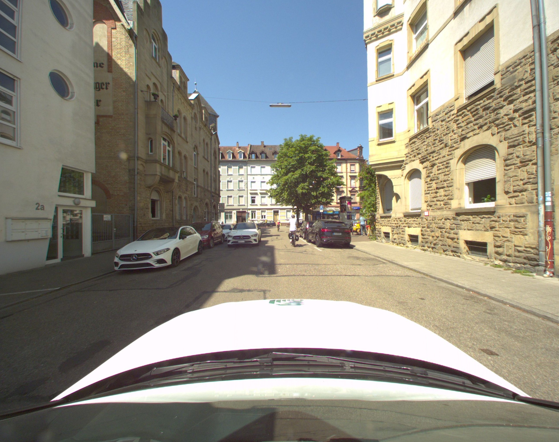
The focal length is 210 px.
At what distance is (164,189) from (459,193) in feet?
57.4

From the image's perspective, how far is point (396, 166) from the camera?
37.2 ft

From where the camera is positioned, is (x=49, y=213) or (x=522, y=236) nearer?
(x=522, y=236)

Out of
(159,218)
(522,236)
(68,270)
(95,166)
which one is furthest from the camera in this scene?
(159,218)

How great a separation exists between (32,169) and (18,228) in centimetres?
199

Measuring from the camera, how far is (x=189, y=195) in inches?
819

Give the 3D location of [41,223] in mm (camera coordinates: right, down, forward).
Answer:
(-8231, 88, 7506)

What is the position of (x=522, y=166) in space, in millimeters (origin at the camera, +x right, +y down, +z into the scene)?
(6666, -1483, 5678)

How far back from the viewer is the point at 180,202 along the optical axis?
19.3 metres

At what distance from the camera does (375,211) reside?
14261 mm

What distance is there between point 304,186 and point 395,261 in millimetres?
14194

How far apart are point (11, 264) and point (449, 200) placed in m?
15.1

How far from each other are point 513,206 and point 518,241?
3.19 feet

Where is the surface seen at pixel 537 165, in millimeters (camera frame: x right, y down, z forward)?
(6583, -1389, 5275)

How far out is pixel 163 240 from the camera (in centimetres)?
765

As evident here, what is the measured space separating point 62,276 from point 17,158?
4015 millimetres

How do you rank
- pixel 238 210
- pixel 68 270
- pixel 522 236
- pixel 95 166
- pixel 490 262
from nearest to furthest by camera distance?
pixel 522 236
pixel 490 262
pixel 68 270
pixel 95 166
pixel 238 210

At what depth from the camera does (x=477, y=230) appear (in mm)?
6936

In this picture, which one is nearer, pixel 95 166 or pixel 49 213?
pixel 49 213

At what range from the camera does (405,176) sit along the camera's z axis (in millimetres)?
10867

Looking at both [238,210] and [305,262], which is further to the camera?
[238,210]

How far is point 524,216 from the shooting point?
562cm

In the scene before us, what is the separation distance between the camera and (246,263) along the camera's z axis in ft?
24.4
